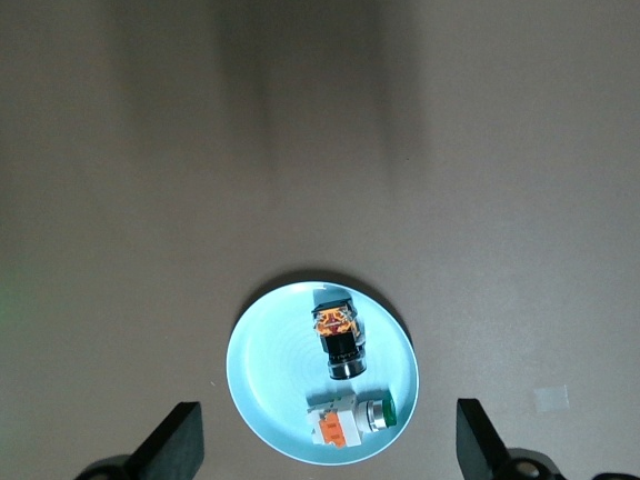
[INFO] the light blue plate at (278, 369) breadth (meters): 0.183
